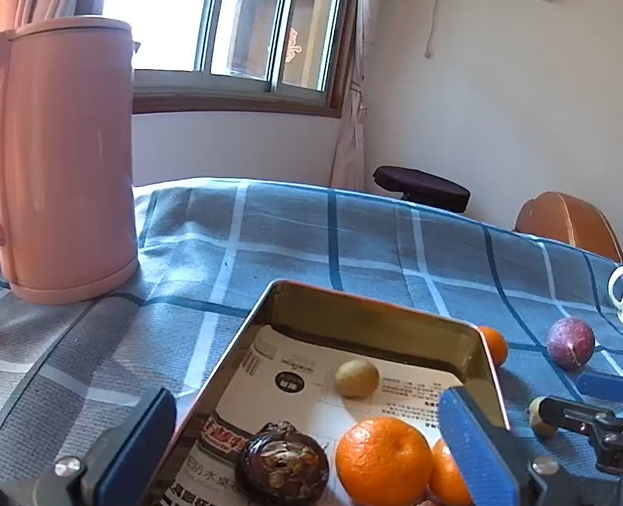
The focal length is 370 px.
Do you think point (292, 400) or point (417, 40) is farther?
point (417, 40)

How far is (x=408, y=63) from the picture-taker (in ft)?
7.612

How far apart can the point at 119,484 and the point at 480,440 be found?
96mm

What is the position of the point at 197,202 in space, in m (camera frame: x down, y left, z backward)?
(-0.058, 0.128, -0.395)

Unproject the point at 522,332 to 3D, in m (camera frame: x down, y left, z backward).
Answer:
(0.078, -0.223, -0.331)

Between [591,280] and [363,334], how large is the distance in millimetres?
443

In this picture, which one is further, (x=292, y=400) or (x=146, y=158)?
(x=146, y=158)

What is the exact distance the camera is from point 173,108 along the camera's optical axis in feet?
3.832

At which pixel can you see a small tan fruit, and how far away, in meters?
(358, 377), 0.211 meters

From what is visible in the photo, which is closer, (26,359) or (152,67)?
(26,359)

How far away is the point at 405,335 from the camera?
0.250 metres

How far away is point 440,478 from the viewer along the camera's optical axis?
0.473 feet

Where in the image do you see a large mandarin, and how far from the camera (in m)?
[384, 462], 0.137 m

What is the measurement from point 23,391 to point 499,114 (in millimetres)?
2684

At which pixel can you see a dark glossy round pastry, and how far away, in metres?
(283, 465), 0.136 metres

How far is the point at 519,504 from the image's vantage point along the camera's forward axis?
0.060 metres

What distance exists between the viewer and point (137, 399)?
7.27 inches

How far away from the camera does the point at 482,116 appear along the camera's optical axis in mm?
2210

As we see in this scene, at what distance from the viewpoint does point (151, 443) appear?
0.281 ft

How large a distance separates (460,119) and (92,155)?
2.525 metres
